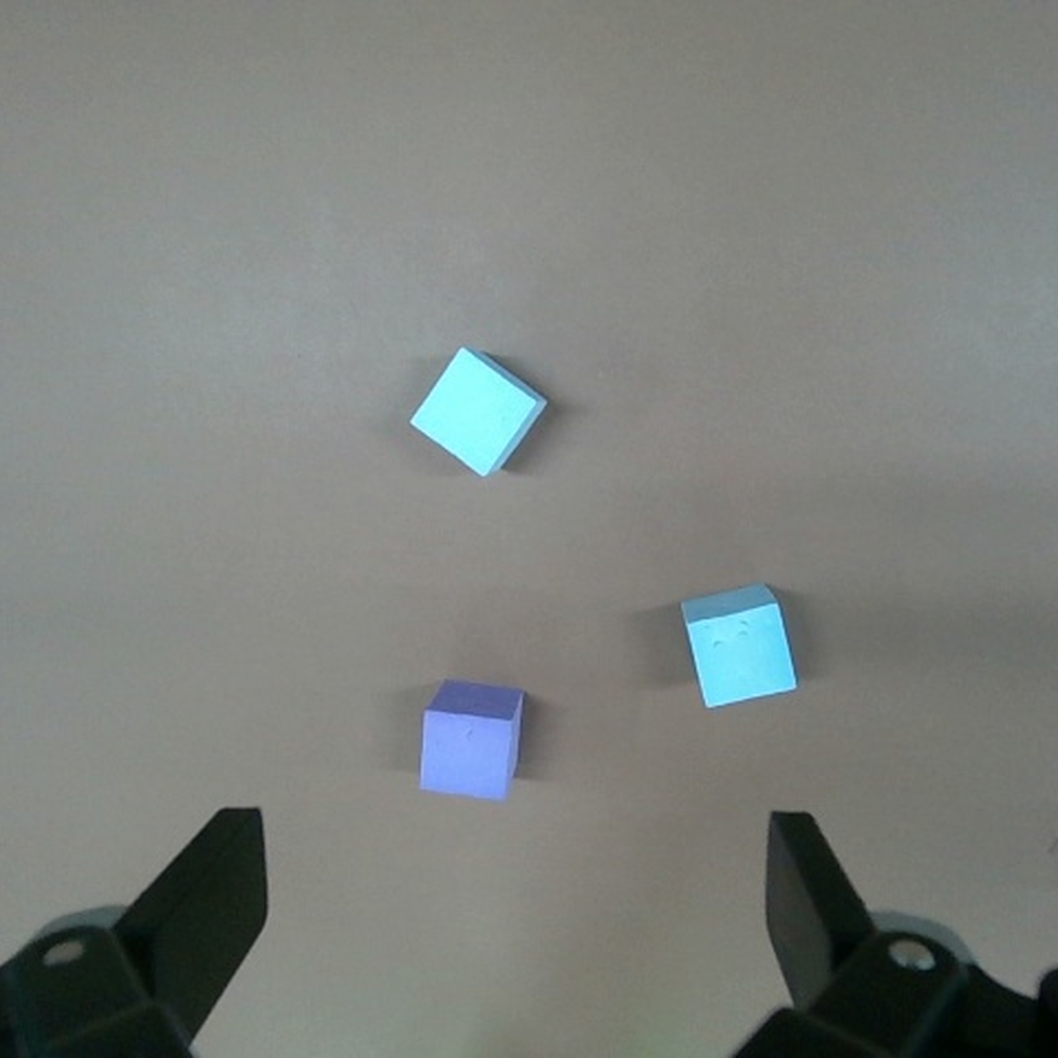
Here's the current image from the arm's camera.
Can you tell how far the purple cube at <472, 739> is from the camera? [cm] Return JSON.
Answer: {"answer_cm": 58.2}
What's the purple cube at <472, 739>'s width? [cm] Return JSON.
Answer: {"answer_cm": 6.7}
